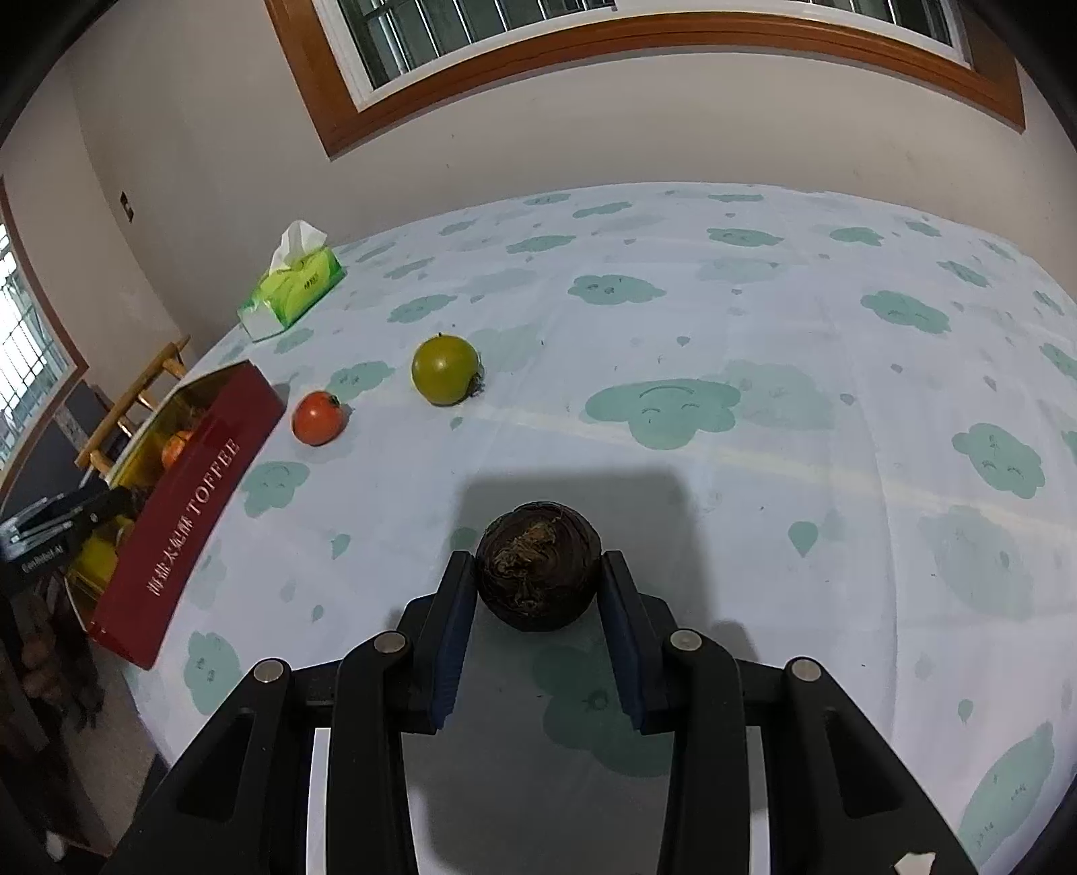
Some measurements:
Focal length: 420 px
Q1. If I stand where the camera is, which way do I move my hand to go from the red fruit located at (320, 417) to the dark brown fruit located at (536, 554), left or right?
A1. right

Q2. Seen from the camera, does reaching the red fruit located at (320, 417) from its right put the hand between the dark brown fruit located at (536, 554) and the red fruit located at (320, 417)?
A2. yes

Q3. Which direction should the dark brown fruit located at (536, 554) be pushed, away from the camera or toward the camera, so it ends up the same distance from the lens as the red fruit located at (320, 417)?
A3. away from the camera

Q4. Discarding the one that sits higher in the picture, which of the green fruit located at (446, 363) or the dark brown fruit located at (536, 554) is kept?
A4. the dark brown fruit

Q5. Picture a shutter sliding down over the image from the top. Which gets covered first: the dark brown fruit located at (536, 554) or the green fruit located at (446, 363)?
A5. the green fruit

